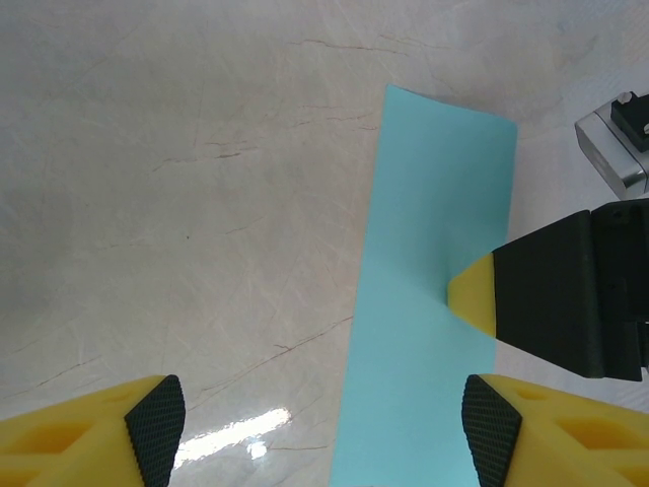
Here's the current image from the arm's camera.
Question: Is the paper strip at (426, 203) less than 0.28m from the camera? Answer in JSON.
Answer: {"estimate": true}

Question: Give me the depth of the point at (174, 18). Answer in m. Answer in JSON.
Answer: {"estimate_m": 0.132}

